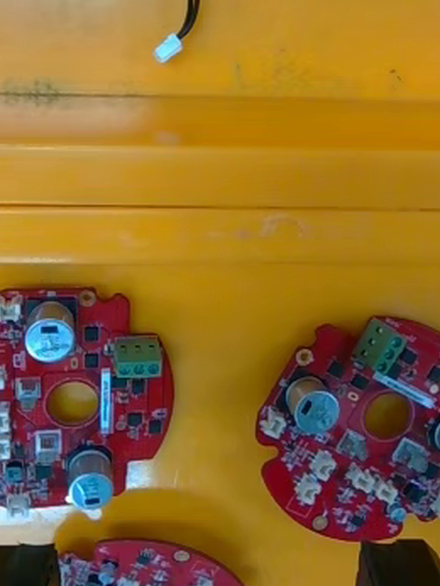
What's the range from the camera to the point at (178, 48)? approx. 20.3 centimetres
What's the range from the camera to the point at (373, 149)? approx. 16.1 centimetres
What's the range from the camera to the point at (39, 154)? approx. 15.6 centimetres
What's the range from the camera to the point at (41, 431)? approx. 24.8 centimetres
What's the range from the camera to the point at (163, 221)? approx. 16.4 centimetres
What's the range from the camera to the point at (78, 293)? approx. 23.3 centimetres
